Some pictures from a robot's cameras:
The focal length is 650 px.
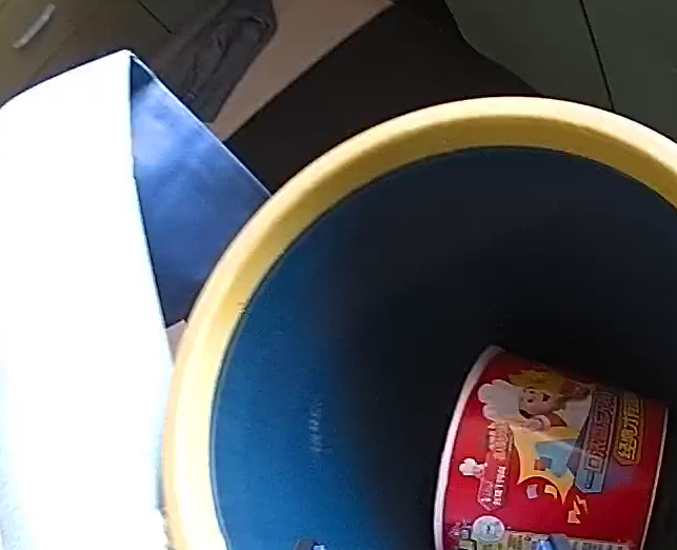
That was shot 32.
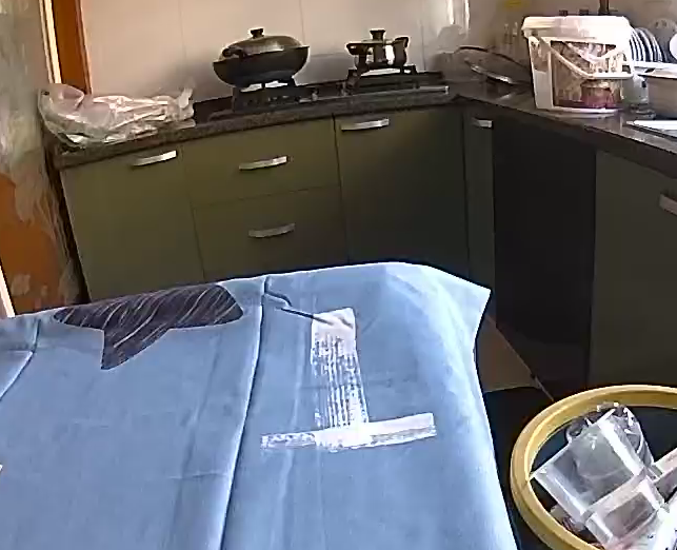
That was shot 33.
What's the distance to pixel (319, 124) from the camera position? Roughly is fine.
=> 1987 mm
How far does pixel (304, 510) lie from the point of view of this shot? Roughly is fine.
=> 365 mm
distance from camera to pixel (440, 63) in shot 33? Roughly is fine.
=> 2452 mm
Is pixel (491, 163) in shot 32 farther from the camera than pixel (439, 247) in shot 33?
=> No
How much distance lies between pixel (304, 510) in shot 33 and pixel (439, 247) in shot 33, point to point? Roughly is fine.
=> 1845 mm
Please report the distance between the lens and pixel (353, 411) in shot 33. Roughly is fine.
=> 461 mm
